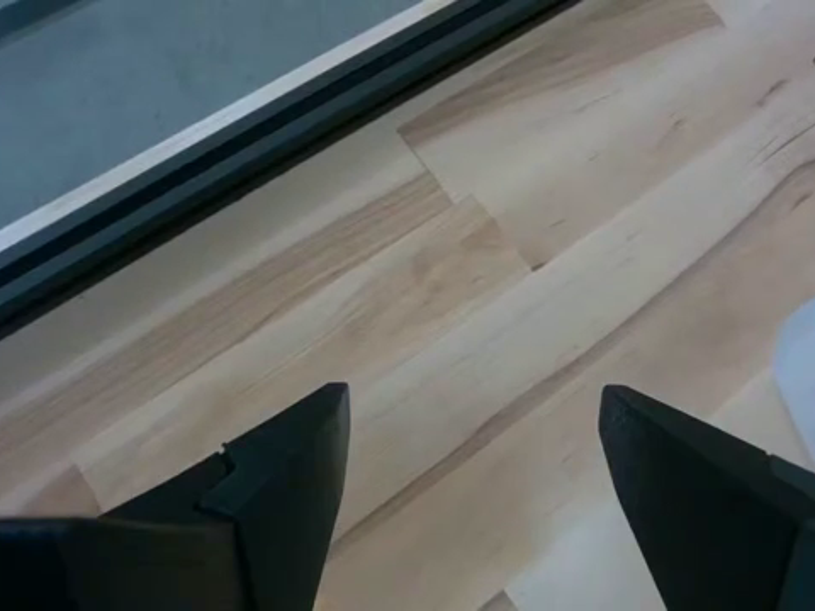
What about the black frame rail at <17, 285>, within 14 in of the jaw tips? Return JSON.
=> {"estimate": true}
